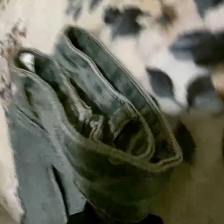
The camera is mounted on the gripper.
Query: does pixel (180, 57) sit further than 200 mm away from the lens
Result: no
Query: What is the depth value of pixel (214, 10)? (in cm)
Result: That's 11.4 cm.
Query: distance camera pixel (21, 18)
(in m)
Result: Roughly 0.349 m from the viewpoint.
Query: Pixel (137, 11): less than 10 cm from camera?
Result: no
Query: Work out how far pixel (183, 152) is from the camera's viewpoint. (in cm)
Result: The camera is 12.5 cm from pixel (183, 152).
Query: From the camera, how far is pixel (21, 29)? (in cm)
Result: Depth: 33.7 cm.
